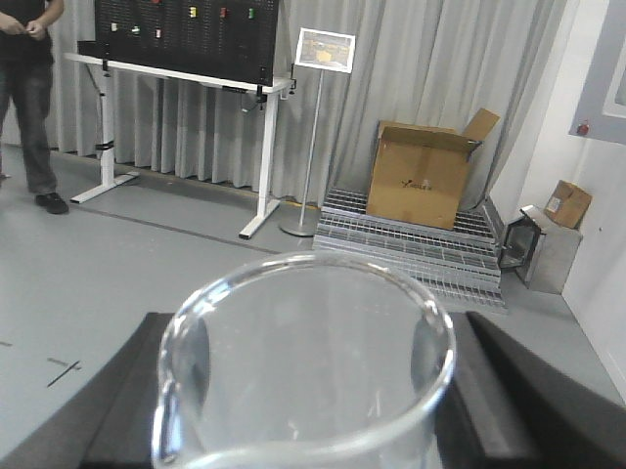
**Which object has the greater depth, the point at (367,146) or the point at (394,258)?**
the point at (367,146)

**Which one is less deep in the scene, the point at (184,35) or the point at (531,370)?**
the point at (531,370)

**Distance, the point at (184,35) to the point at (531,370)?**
about 8.8ft

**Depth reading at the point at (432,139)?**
about 8.2ft

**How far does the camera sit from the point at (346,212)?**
about 9.1ft

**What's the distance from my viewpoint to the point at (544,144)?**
about 9.5ft

